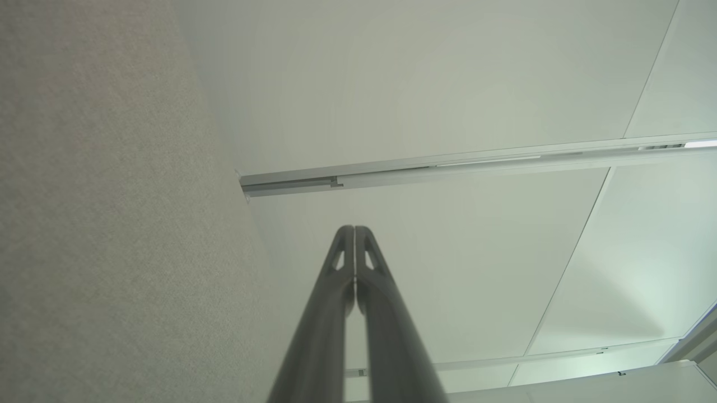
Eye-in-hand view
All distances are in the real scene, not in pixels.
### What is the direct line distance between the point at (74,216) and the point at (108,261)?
approximately 3.4 cm

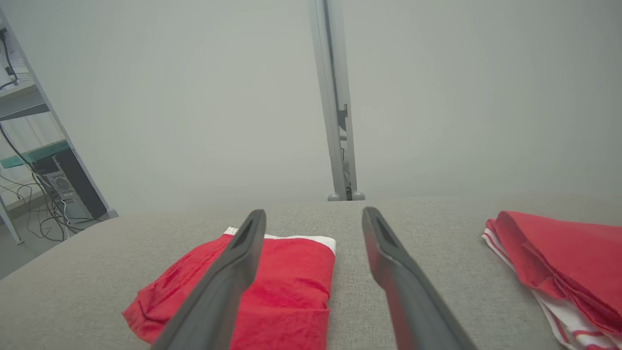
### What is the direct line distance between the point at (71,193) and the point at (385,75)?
approximately 163.1 cm

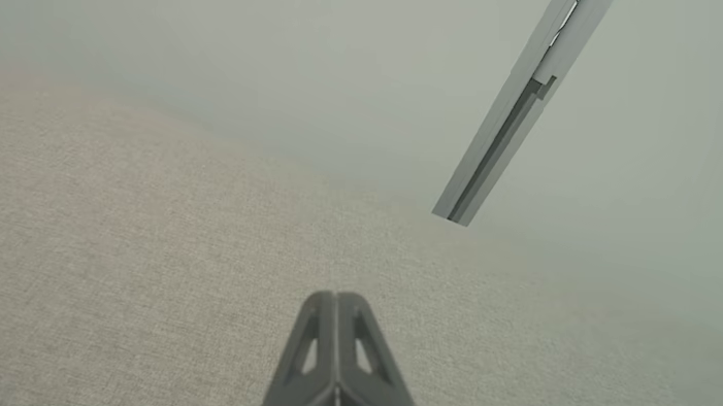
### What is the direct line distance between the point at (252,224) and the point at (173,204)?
approximately 5.0 cm

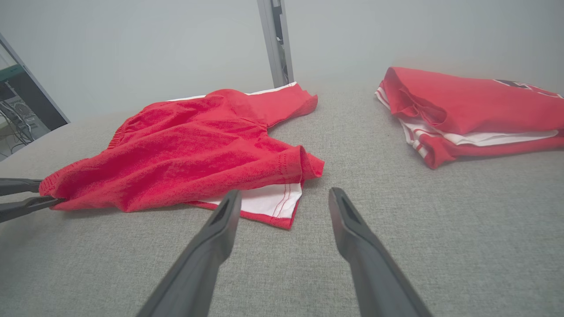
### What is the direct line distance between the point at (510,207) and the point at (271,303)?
approximately 19.8 cm

